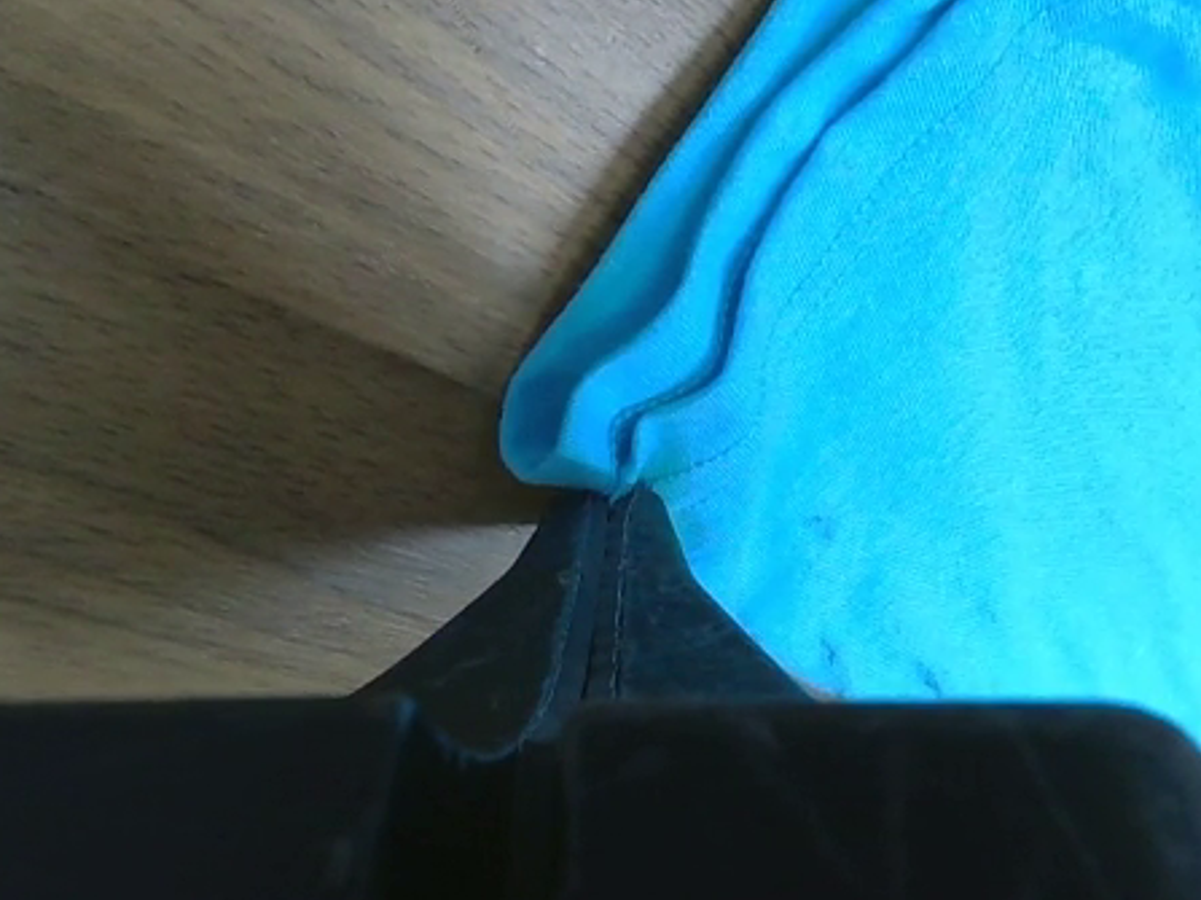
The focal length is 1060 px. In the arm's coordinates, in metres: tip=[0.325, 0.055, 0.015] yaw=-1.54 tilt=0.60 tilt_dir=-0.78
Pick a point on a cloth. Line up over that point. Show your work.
Cloth: pixel (1038, 342)
Spot straight below the gripper: (602, 492)
Error right in the image ≈ 0.081 m
Error up in the image ≈ 0.007 m
Image right, in the arm's axes = (cos(yaw), sin(yaw)) = (cos(-1.54), sin(-1.54)) = (0.031, -1.000)
Image up, in the arm's axes = (-sin(yaw), cos(yaw)) = (1.000, 0.031)
Move = error right × image right + error up × image up = 0.081 × (0.031, -1.000) + 0.007 × (1.000, 0.031) = (0.010, -0.081) m
Goal = tip + move = (0.325, 0.055) + (0.010, -0.081) = (0.335, -0.026) m
Length of the move = √(0.010² + (-0.081)²) = 0.082 m
Lined up before the move (within 0.02 m)? 0.082 ≥ 0.02, so no
